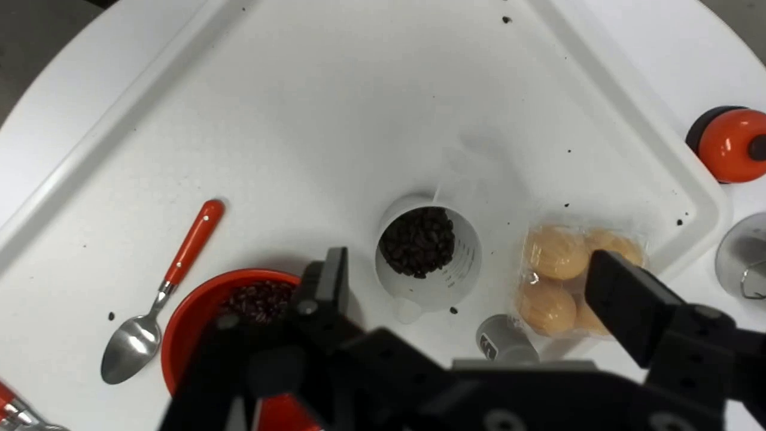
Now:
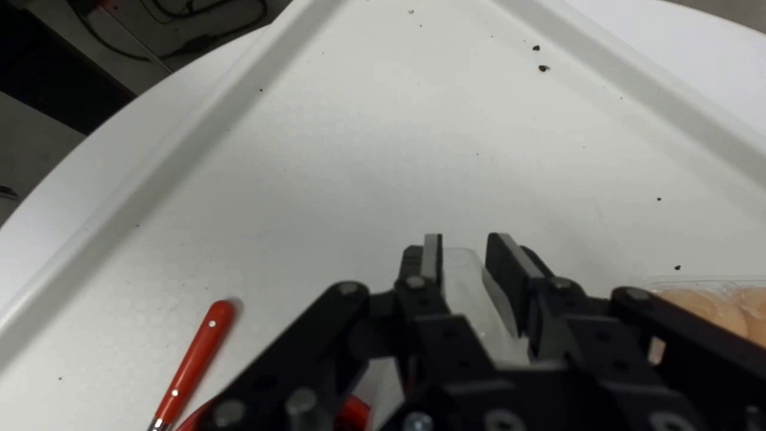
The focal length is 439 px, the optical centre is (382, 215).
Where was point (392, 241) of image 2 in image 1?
[353, 163]
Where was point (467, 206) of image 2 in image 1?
[418, 141]
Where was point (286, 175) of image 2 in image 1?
[266, 96]
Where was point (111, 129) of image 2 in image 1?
[96, 30]
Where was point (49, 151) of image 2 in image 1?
out of view
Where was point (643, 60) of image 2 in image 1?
[590, 28]
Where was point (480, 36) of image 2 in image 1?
out of view
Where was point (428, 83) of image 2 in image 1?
[400, 20]
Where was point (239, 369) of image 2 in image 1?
[228, 250]
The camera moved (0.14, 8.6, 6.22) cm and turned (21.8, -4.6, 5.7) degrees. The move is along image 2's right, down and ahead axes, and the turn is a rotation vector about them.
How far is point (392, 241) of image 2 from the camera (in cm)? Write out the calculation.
In image 1: (353, 163)
Lens distortion: small
Corrected for the turn = (353, 163) rotated by (-21.8, 4.6, -5.7) degrees = (392, 334)
Disparity in y = 334 - 241 = 93 px
Pixels from centre = 334 - 215 = 119 px
Depth = (focal length · move down - pixels from centre · move ahead) / disparity = (439 · 8.6 - 119 · 6.22) / 93 = (3775.4 - 740.18) / 93 = 3035.22 / 93 = 32.6 cm
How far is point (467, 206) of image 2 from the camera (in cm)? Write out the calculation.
In image 1: (418, 141)
Lens distortion: small
Corrected for the turn = (418, 141) rotated by (-21.8, 4.6, -5.7) degrees = (455, 305)
Disparity in y = 305 - 206 = 99 px
Pixels from centre = 305 - 215 = 90 px
Depth = (focal length · move down - pixels from centre · move ahead) / disparity = (439 · 8.6 - 90 · 6.22) / 99 = (3775.4 - 559.8) / 99 = 3215.6 / 99 = 32.5 cm
